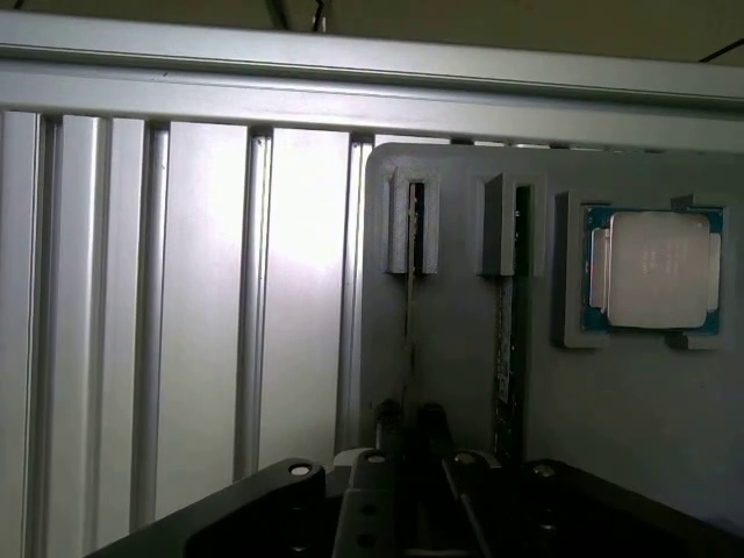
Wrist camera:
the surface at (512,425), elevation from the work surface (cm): 2.6
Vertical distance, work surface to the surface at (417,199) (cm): 2.7
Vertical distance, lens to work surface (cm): 17.8
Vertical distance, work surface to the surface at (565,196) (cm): 1.6
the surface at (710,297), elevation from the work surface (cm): 2.0
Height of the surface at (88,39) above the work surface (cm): 0.0
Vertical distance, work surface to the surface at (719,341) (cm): 1.9
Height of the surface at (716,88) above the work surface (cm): 0.0
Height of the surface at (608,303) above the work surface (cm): 2.1
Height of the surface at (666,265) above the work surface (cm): 2.2
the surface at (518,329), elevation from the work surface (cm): 2.6
